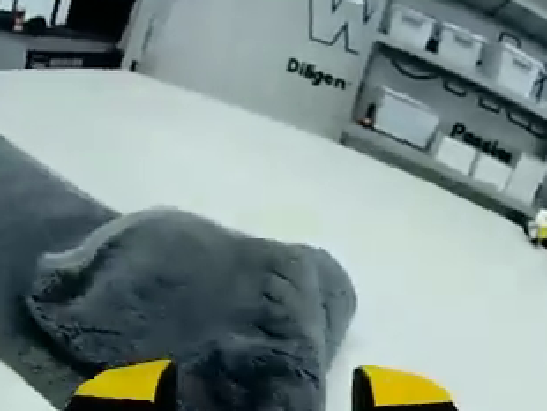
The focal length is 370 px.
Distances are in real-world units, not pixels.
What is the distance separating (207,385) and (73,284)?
0.09 m

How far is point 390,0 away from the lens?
2153 millimetres

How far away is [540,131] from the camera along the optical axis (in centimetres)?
224.6

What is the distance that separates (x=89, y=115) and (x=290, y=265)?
1.679 feet

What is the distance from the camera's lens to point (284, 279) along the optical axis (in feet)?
0.66

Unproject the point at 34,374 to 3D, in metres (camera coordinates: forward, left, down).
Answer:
(0.147, 0.120, 0.087)

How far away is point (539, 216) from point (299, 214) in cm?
78.2

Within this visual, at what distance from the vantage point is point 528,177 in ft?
6.56

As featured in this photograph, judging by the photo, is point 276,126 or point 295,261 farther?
point 276,126

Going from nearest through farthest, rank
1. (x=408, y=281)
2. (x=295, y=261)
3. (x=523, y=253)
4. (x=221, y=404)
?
1. (x=221, y=404)
2. (x=295, y=261)
3. (x=408, y=281)
4. (x=523, y=253)

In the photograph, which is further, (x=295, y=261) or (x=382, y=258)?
(x=382, y=258)

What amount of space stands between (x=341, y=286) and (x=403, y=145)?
79.79 inches

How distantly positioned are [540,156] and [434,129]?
1.02m

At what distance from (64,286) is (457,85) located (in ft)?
9.07

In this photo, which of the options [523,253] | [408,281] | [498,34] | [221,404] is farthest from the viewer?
[498,34]

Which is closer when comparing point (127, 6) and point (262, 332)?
point (262, 332)

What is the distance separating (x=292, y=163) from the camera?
69.4 cm

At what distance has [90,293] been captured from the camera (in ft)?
0.59

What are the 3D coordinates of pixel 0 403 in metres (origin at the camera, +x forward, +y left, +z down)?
(0.125, 0.129, 0.097)

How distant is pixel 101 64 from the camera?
2.45 meters

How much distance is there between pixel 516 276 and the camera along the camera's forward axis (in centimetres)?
53.4

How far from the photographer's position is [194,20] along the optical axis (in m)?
2.59

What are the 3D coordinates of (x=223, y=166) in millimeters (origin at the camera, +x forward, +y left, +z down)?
(541, 73, -57)
